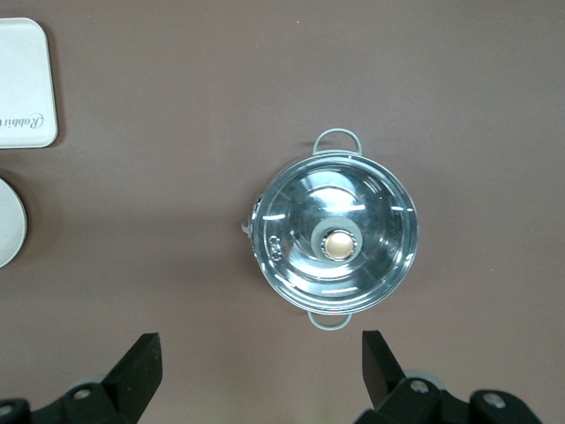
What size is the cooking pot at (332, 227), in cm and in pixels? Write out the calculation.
True size: about 23.8 cm
Opposite edges: (275, 290), (394, 176)
Size in the image = sqrt((394 - 275)^2 + (290 - 176)^2) = 165 px
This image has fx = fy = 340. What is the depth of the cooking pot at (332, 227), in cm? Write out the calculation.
Depth = focal length * true size / size in the image = 340 * 23.8 / 165 = 49.0 cm
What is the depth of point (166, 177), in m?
0.63
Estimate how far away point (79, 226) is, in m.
0.65
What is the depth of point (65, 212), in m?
0.65
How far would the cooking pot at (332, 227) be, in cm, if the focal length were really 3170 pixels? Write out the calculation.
Depth = focal length * true size / size in the image = 3170 * 23.8 / 165 = 457.2 cm
